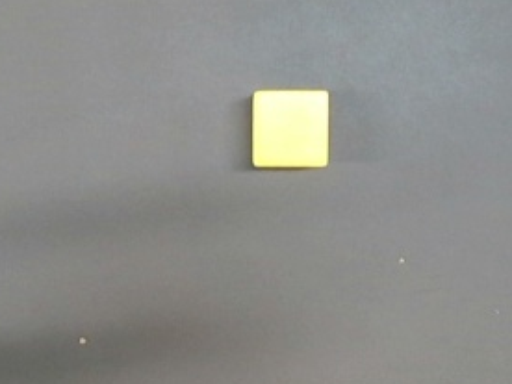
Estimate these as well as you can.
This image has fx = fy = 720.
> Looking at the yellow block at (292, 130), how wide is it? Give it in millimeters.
Approximately 51 millimetres.
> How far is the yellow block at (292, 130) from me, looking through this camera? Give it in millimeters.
Approximately 471 millimetres.
